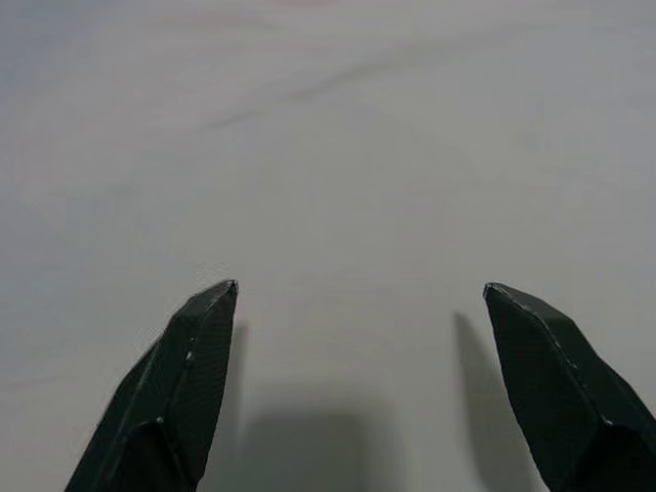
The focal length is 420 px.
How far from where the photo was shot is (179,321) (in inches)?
3.26

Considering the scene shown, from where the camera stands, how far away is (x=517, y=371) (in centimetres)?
8.8

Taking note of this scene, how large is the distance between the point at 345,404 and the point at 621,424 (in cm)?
7.2

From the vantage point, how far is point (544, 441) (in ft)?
0.256

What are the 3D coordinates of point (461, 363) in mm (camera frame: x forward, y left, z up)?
(124, -40, -37)

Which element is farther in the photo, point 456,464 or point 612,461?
point 456,464

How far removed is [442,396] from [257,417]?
5.3 centimetres

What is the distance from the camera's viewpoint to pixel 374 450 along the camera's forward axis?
11.3cm

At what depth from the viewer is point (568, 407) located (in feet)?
0.229

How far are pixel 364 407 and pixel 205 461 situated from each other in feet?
0.166

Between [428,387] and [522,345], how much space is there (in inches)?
1.66

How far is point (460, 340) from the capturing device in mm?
127

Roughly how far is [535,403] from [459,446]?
0.040 m

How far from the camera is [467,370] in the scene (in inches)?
4.81

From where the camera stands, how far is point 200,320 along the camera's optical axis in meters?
0.082

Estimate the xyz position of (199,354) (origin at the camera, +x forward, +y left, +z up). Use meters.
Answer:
(0.078, 0.024, -0.021)

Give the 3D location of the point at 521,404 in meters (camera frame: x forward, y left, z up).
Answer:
(0.090, -0.042, -0.036)

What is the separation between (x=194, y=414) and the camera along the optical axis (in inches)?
2.88

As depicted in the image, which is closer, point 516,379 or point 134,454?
point 134,454

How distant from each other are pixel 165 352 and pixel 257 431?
0.053 meters
